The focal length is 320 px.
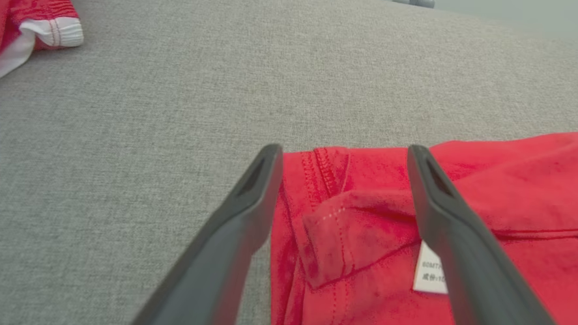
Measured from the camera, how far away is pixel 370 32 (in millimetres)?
277

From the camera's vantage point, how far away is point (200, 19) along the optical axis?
10.23 inches

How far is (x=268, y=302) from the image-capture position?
5.75 inches

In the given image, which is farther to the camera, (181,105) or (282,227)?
(181,105)

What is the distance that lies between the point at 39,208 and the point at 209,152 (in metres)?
0.079

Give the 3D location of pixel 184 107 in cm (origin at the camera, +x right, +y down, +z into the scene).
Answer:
(-6.2, -3.4, 20.1)

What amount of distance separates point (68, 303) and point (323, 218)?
0.354 ft

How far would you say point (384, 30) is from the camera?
28.2 centimetres

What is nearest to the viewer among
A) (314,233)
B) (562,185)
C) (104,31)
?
(314,233)

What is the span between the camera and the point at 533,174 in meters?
0.170

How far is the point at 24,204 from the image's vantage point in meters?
0.162

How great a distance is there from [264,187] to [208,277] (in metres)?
0.029

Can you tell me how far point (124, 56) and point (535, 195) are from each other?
0.271 meters

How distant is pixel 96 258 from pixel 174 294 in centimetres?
10.5

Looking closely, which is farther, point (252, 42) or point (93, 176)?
point (252, 42)

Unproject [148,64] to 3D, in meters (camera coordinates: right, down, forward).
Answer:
(-0.094, -0.066, 0.222)

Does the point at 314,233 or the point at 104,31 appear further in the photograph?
the point at 104,31

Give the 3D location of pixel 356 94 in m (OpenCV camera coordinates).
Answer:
(0.048, -0.049, 0.222)

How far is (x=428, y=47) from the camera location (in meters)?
0.270

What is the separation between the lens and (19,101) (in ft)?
0.643

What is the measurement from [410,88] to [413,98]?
11 mm

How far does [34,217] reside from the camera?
15.9 centimetres

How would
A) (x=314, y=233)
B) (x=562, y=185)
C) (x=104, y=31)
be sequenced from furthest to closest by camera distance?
(x=104, y=31)
(x=562, y=185)
(x=314, y=233)
